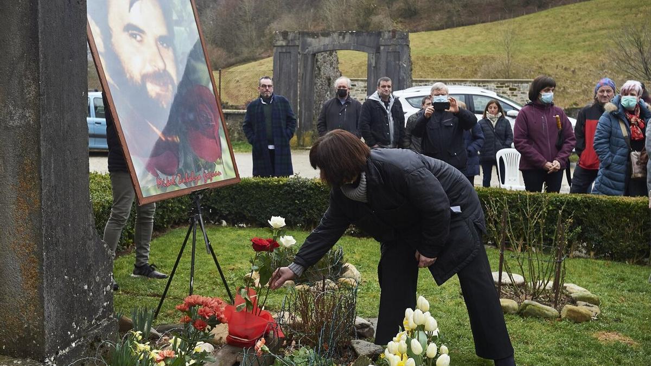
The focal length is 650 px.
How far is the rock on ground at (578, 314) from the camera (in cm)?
516.4
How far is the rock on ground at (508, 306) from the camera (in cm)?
532.0
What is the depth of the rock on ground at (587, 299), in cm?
557.4
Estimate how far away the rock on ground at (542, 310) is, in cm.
525.8
